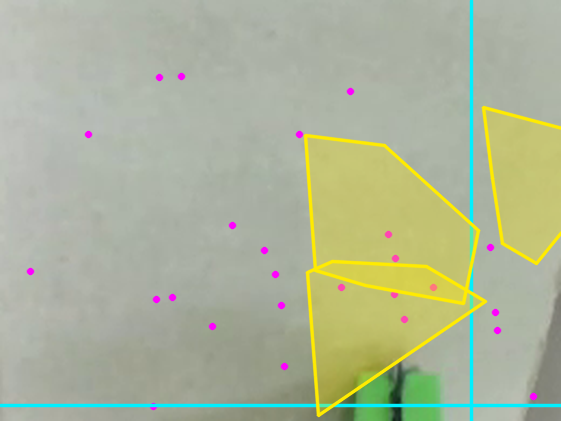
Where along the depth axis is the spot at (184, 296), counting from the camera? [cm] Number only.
13
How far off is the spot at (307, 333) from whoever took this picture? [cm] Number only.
14
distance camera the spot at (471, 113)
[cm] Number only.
13
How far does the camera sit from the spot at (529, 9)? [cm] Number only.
12
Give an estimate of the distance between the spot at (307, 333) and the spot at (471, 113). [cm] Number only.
5
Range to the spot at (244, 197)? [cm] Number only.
13
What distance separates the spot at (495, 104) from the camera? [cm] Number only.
13
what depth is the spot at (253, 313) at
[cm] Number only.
14
